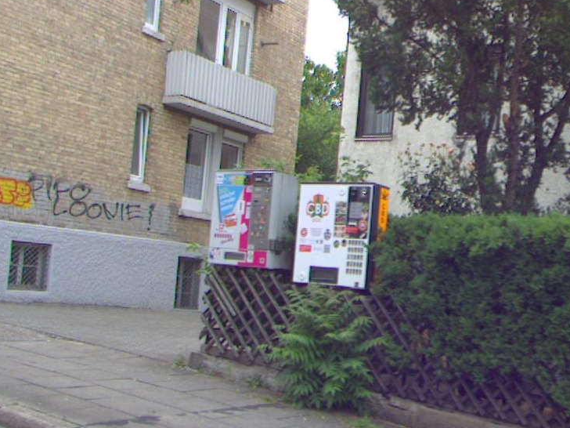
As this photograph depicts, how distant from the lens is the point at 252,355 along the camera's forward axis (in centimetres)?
857

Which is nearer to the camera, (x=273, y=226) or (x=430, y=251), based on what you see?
(x=430, y=251)

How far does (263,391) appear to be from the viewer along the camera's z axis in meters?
8.19

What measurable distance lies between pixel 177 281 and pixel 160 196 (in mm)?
1904

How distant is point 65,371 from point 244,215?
238 centimetres

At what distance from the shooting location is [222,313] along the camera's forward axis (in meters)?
9.36

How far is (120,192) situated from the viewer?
1757 centimetres

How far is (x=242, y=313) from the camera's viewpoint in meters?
8.91

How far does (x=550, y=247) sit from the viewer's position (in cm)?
605

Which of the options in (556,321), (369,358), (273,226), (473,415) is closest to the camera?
(556,321)

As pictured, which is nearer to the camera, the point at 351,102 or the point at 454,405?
the point at 454,405

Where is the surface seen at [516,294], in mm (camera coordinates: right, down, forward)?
(1947, 649, 6315)

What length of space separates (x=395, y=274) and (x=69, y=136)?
11.0 metres

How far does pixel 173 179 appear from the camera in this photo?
61.4ft

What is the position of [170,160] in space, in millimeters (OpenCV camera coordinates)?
(-2468, -1132, 18614)

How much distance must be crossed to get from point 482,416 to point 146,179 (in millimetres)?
12703

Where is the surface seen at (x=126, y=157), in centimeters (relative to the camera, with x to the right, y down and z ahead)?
(-323, -110, 1762)

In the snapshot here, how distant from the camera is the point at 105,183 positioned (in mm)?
17271

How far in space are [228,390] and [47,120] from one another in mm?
9551

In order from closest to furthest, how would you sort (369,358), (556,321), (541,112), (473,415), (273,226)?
1. (556,321)
2. (473,415)
3. (369,358)
4. (273,226)
5. (541,112)

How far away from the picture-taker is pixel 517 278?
626cm

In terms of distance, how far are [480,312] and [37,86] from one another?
11816mm

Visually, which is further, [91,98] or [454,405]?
[91,98]
